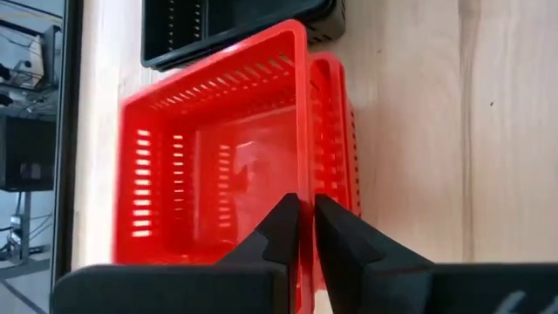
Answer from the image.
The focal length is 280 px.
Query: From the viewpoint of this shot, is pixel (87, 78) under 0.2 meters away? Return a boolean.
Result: false
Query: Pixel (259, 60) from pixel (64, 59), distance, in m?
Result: That's roughly 0.421 meters.
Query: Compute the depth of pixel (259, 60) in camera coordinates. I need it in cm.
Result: 14.2 centimeters or so.
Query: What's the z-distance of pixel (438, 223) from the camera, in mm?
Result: About 168 millimeters.
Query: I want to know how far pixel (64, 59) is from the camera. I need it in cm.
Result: I'd say 41.1 centimeters.
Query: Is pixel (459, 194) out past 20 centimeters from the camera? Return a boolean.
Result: false
